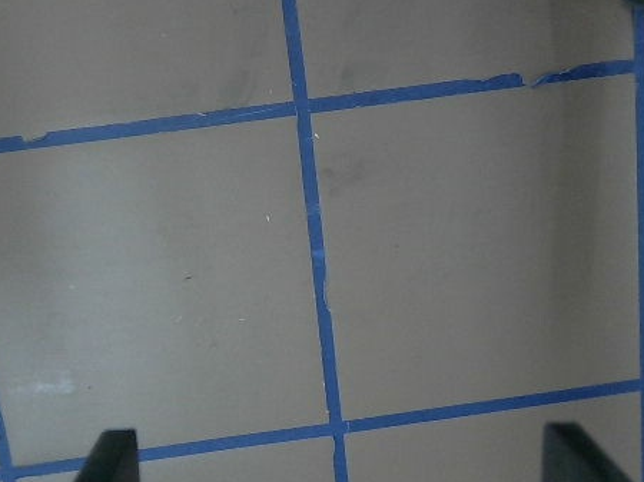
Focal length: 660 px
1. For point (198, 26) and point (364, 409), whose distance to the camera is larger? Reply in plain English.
Point (364, 409) is the more distant one.
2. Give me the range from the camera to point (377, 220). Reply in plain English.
The camera is 47 cm from point (377, 220).
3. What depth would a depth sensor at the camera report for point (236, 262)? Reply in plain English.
Close to 47 cm.
